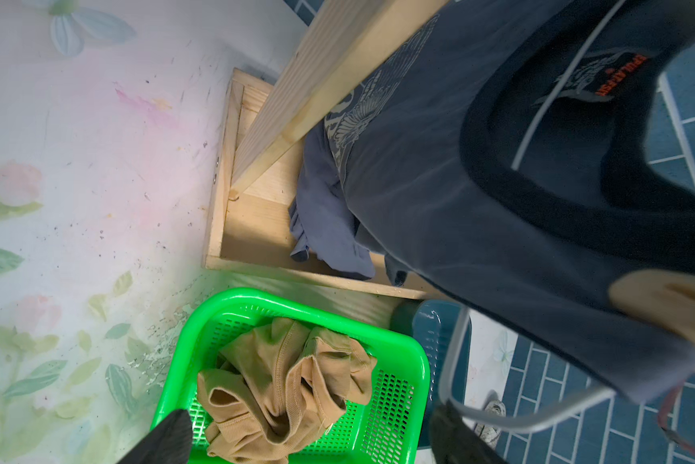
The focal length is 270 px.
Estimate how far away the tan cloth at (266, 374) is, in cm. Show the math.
Real size ≈ 16.1 cm
Endpoints: (237, 338), (317, 438)
Size in the image = √((317 − 237)² + (438 − 338)²) = 128 px
Depth = focal length × real size / size in the image = 270 × 16.1 / 128 = 34.0 cm
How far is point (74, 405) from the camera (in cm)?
31.0
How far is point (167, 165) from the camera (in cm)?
35.2
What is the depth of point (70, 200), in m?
0.309
